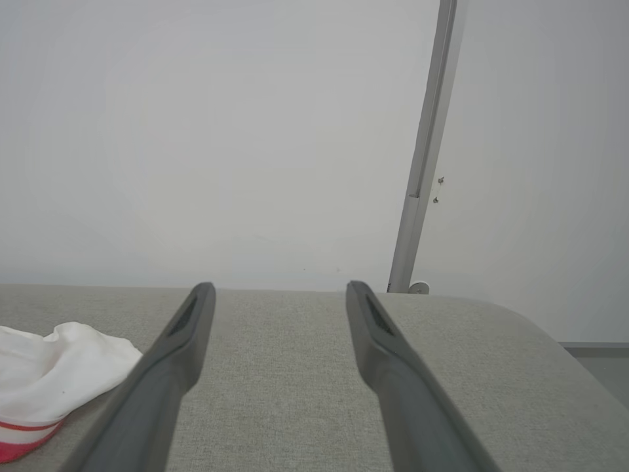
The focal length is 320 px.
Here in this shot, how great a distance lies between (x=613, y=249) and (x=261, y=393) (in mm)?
858

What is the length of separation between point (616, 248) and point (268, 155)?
31.05 inches

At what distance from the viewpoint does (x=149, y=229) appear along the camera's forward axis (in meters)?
0.559

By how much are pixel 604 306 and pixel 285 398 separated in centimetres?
90.3

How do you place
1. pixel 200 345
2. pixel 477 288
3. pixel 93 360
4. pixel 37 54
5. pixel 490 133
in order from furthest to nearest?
pixel 477 288 > pixel 490 133 > pixel 37 54 > pixel 93 360 > pixel 200 345

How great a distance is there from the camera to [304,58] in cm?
48.5

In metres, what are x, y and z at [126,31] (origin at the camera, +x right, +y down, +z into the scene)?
(-0.274, -0.300, 0.436)

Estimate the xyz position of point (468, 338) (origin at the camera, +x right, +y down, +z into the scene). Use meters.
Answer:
(0.180, 0.122, 0.409)

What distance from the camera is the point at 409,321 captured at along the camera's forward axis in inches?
16.70

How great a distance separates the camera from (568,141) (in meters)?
0.659

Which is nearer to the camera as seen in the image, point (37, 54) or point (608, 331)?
point (37, 54)

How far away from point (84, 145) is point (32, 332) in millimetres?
311

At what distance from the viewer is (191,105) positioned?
1.602ft

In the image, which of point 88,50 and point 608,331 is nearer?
point 88,50

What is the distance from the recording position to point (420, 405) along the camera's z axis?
67mm

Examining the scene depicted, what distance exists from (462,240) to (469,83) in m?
0.304

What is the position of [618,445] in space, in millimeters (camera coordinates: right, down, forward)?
(258, 178, 292)

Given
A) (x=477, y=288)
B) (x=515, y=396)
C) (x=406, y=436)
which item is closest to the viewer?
(x=406, y=436)

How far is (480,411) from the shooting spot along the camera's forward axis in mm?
304

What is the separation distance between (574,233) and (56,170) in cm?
101.9

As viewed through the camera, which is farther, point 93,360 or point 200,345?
point 93,360

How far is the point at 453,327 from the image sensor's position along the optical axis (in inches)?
16.91

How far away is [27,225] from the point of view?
1.719ft
